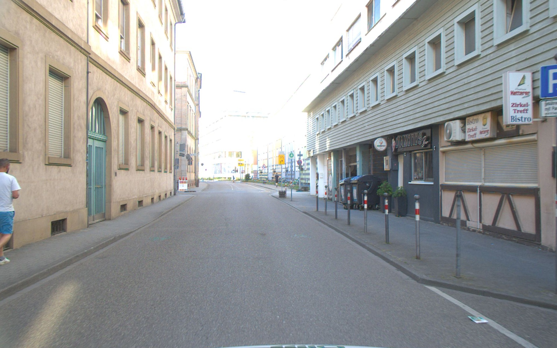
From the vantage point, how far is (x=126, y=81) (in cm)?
1809

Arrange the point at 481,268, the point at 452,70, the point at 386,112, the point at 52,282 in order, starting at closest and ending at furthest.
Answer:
the point at 52,282 → the point at 481,268 → the point at 452,70 → the point at 386,112

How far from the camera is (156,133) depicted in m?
25.0

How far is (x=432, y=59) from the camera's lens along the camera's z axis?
46.8 ft

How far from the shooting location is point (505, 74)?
1035 cm

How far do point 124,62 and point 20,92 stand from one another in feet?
29.7

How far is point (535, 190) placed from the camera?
976 centimetres

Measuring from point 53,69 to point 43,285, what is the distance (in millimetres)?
6051

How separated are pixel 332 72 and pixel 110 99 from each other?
16.3 metres

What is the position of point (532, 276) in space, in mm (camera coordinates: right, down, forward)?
(3834, 1551, 7213)

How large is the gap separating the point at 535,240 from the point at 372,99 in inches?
437

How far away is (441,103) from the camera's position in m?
13.6

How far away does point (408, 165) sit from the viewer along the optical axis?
1679 cm

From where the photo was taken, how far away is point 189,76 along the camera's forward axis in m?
51.0

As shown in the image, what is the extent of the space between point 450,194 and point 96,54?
11.6m

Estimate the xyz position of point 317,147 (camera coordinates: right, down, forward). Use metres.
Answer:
(2.41, -1.60, 33.12)

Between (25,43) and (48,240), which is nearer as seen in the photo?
(25,43)

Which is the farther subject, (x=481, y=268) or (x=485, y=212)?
(x=485, y=212)

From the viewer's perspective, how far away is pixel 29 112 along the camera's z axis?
9986 mm

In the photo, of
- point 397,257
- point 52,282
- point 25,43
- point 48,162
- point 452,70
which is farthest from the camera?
point 452,70

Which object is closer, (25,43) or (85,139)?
(25,43)

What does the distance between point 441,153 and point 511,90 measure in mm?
5057

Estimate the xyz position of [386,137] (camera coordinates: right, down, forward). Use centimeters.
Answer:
(416, -128, 1891)
